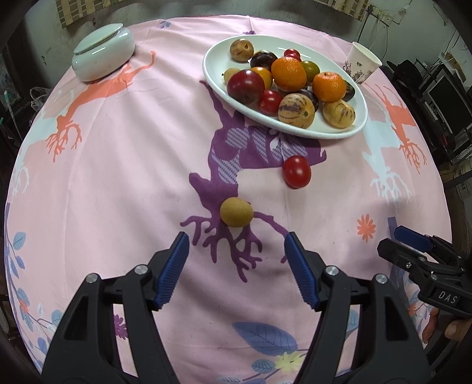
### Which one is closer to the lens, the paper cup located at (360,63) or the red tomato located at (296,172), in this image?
Measured from the camera, the closer of the paper cup located at (360,63) and the red tomato located at (296,172) is the red tomato.

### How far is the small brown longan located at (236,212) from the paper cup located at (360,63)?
The straight-line distance between the small brown longan located at (236,212) and the paper cup located at (360,63) is 35.4 centimetres.

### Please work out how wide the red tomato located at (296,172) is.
Side to side, the width of the red tomato located at (296,172) is about 2.9 centimetres.

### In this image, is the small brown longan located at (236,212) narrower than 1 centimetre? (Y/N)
N

